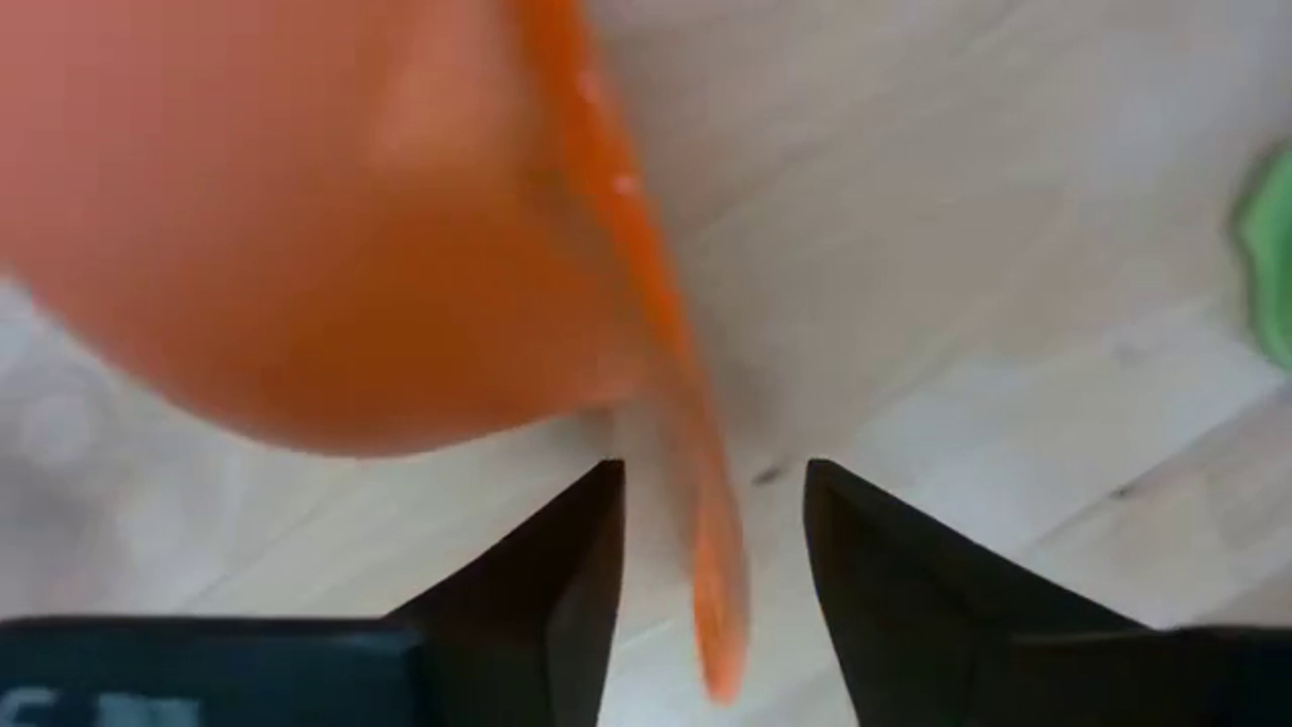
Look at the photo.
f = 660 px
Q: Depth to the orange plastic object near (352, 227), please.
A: 9.8 centimeters
